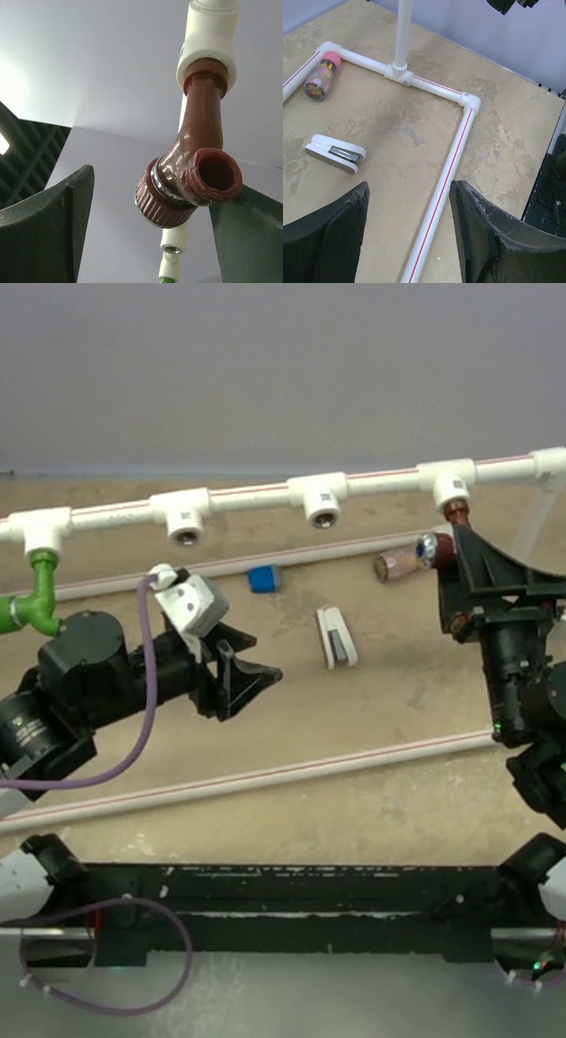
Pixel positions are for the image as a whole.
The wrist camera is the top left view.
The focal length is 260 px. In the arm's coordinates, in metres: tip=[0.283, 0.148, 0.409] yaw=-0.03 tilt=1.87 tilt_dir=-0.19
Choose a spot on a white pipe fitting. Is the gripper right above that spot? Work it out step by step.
White pipe fitting: pixel (208, 38)
Going straight down, the gripper lands at: (151, 170)
Error right in the image ≈ 0.064 m
Error up in the image ≈ -0.054 m, after correcting for the viewing angle (in raw pixels, the point is above the landing spot)
Image right, in the arm's axes = (cos(yaw), sin(yaw)) = (cos(-0.03), sin(-0.03)) = (1.000, -0.030)
Image up, in the arm's axes = (-sin(yaw), cos(yaw)) = (0.030, 1.000)
Move = error right × image right + error up × image up = 0.064 × (1.000, -0.030) + (-0.054) × (0.030, 1.000) = (0.062, -0.056) m
Goal = tip + move = (0.283, 0.148) + (0.062, -0.056) = (0.345, 0.092) m
Length of the move = √(0.062² + (-0.056)²) = 0.084 m
Lined up (within 0.02 m)? 0.084 ≥ 0.02, so no
